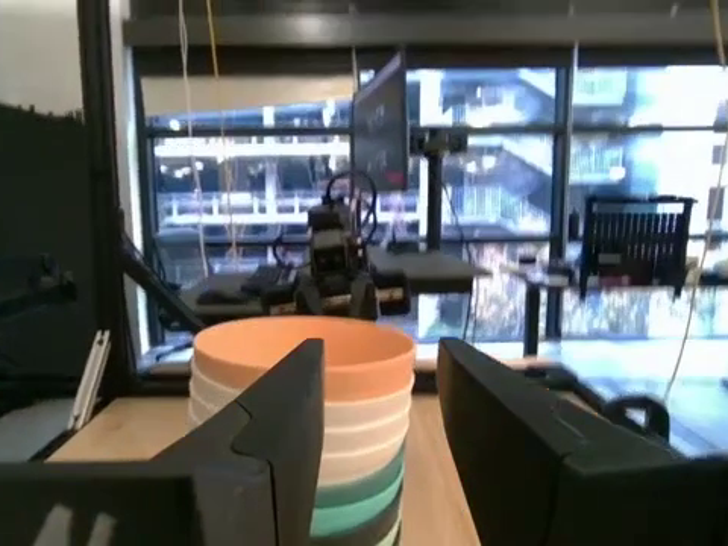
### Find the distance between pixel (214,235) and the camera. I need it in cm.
378.0 cm

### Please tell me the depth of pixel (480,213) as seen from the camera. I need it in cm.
397.3 cm

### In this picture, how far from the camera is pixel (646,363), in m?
3.608 m

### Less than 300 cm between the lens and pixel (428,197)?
Yes

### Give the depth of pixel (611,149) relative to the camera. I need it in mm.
3943 mm

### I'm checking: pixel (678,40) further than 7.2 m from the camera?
No

